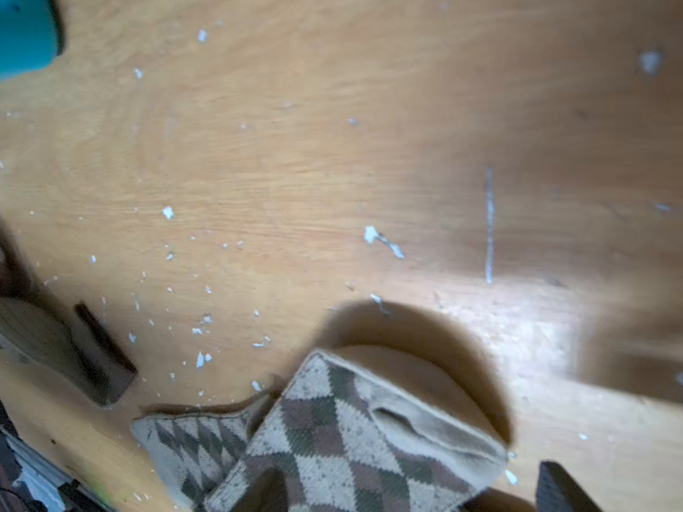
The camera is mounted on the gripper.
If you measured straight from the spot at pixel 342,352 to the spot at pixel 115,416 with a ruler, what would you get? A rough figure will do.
12 in
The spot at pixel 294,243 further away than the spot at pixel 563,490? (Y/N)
Y
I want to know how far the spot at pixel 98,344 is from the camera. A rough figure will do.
12 in
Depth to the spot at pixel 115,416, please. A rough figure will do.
14 in
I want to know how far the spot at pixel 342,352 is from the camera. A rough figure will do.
5 in
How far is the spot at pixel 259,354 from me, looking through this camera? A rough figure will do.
8 in
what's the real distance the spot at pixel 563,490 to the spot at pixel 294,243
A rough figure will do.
5 in
